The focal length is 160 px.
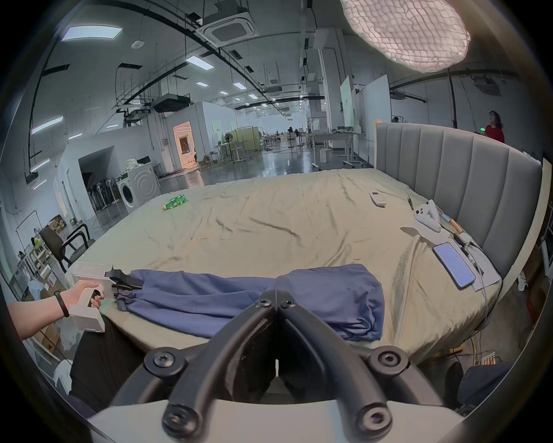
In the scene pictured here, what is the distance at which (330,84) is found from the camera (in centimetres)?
429.5

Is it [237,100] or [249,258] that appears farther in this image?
[237,100]

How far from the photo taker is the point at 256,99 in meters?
6.069

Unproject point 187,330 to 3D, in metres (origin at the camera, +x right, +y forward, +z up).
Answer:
(-0.175, 0.244, -0.215)

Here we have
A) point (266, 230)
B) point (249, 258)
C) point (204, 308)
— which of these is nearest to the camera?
point (204, 308)

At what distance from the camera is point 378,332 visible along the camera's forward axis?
0.183 metres

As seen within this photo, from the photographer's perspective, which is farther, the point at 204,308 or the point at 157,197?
the point at 157,197

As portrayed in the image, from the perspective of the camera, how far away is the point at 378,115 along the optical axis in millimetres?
2211

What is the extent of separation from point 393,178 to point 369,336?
0.952m

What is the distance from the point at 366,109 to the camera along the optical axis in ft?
8.686

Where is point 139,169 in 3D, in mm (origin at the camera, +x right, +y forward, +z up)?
(-2334, 2037, 883)

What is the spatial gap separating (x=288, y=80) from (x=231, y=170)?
208.71 inches

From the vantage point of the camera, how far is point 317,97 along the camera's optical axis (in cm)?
568.3

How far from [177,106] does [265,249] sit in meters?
8.337

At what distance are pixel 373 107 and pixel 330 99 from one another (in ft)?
10.277

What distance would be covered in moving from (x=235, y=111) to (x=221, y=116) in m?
0.695

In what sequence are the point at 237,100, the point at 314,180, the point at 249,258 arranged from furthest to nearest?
the point at 237,100 → the point at 314,180 → the point at 249,258

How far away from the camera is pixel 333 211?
59.0 cm

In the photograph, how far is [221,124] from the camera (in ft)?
21.111

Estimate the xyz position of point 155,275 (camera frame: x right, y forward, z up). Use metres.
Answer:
(-0.345, 0.364, -0.154)

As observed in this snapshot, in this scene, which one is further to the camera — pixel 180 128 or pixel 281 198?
pixel 180 128

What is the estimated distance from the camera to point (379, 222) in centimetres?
48.6

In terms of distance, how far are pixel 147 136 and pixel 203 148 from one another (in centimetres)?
309.8
